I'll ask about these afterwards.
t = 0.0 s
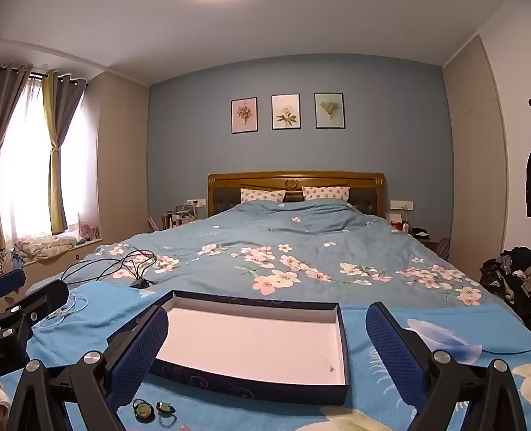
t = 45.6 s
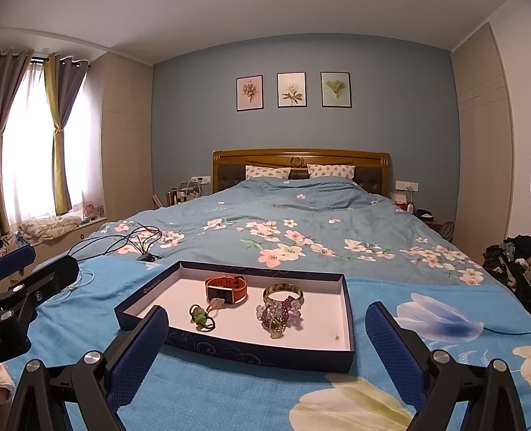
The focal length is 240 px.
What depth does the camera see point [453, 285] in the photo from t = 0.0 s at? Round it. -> 61 cm.
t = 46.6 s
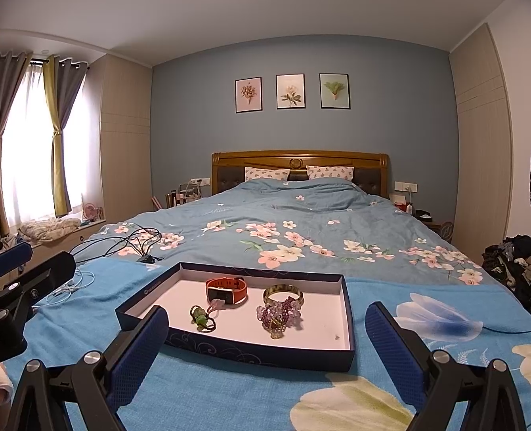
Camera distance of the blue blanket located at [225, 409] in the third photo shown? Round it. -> 16 cm.
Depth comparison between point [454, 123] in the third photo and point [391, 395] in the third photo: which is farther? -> Point [454, 123] in the third photo.
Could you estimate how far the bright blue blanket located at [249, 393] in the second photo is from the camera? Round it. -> 18 cm.
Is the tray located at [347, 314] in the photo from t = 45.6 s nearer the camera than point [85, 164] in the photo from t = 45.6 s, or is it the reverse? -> The tray located at [347, 314] in the photo from t = 45.6 s.
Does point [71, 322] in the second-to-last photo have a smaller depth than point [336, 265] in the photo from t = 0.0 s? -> Yes.
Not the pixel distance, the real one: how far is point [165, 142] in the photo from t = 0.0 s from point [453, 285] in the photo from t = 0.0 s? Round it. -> 305 cm.
